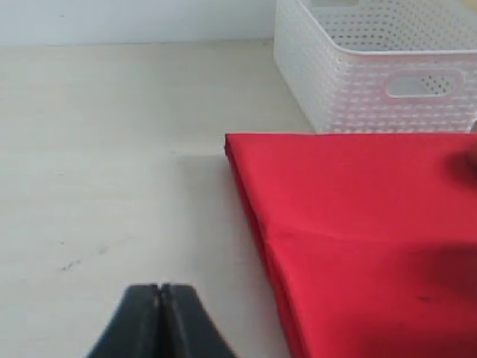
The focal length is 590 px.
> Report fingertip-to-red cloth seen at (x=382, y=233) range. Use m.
0.307
